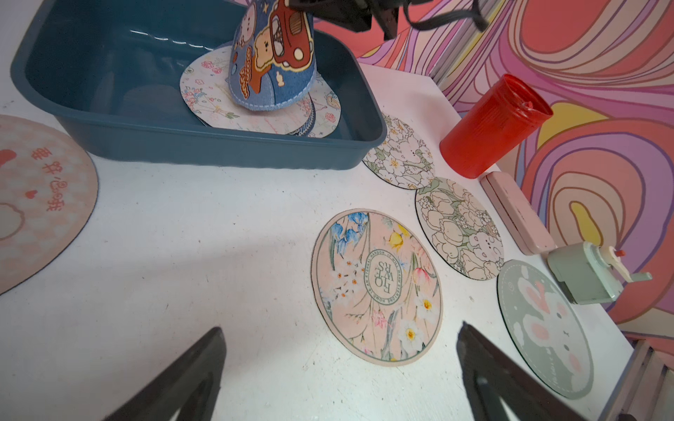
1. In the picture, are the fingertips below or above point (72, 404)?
Above.
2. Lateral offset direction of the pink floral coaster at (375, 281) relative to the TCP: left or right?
Right.
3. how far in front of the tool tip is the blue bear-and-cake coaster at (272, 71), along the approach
0.258 meters.
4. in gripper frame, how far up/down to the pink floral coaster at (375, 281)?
0.115 meters down.
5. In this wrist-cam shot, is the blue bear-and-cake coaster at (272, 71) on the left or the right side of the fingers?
Left.
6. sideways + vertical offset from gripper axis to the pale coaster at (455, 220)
0.198 meters to the right; 0.111 meters down.
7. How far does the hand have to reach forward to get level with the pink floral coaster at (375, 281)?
0.153 meters.
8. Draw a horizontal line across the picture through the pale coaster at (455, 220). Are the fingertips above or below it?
Below.
